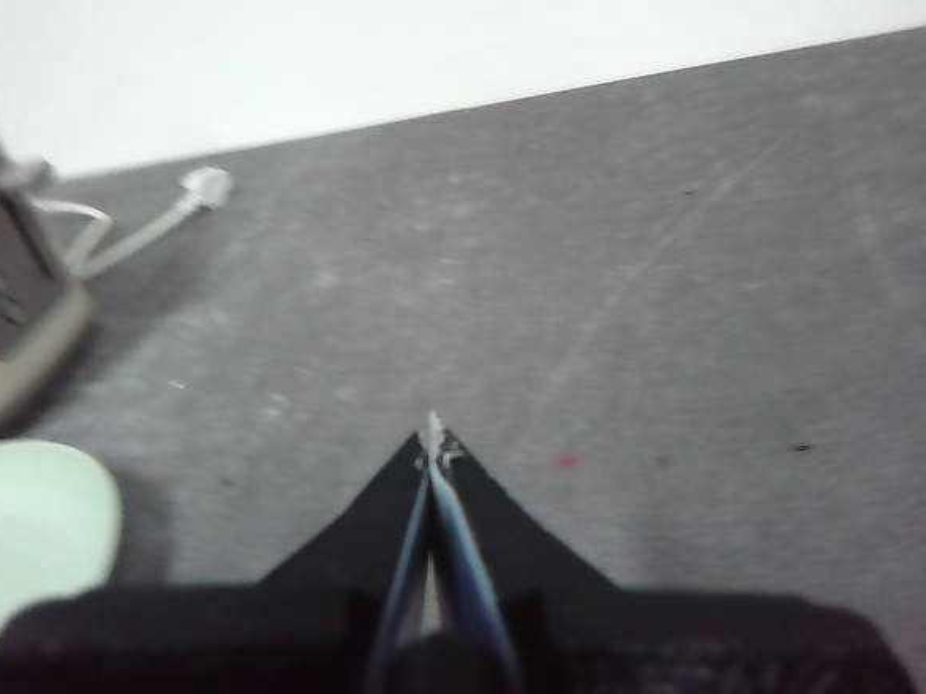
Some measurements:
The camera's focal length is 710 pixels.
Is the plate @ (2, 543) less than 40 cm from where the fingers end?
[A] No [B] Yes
B
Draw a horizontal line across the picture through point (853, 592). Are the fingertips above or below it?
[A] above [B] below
A
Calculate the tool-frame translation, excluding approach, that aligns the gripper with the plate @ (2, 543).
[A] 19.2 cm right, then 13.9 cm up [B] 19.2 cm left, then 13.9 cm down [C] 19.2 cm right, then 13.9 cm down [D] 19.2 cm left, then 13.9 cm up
B
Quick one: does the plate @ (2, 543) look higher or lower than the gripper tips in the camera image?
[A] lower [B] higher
A
